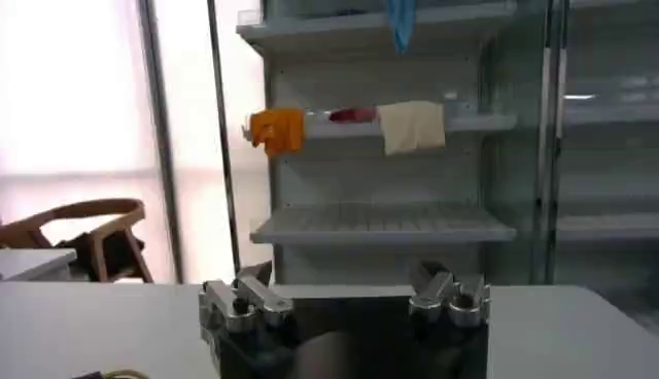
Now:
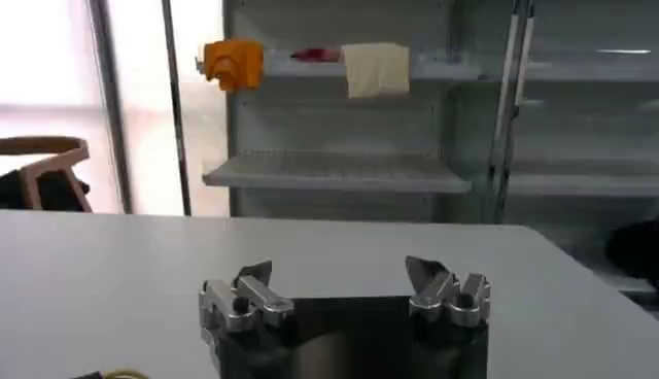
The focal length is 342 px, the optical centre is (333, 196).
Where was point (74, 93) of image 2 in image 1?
[134, 159]
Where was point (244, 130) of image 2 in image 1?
[286, 186]
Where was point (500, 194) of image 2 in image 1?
[549, 238]
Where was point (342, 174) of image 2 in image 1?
[383, 227]
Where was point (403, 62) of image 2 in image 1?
[437, 118]
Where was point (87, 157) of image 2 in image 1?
[143, 217]
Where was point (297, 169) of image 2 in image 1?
[338, 223]
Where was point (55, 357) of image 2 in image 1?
out of view
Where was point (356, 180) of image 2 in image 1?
[398, 233]
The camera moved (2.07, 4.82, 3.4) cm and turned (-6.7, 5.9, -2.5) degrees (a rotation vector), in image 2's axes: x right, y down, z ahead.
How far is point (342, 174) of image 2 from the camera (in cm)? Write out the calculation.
In image 1: (383, 227)
Lens distortion: small
With the camera's turn undone = (383, 227) rotated by (6.7, -5.9, 2.5) degrees = (347, 188)
Parallax in y = 188 − 174 = 14 px
Pixels from centre = 188 − 196 = -8 px
Depth = (focal length × move down − pixels from centre × move ahead) ÷ parallax = (342 × 4.82 − (-8) × 3.4) ÷ 14 = (1648.44 − (-27.2)) ÷ 14 = 1675.64 ÷ 14 = 119.7 cm
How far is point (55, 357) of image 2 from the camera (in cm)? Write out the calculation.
In image 1: out of view, so can't triangulate
Depth ≈ 29.2 cm
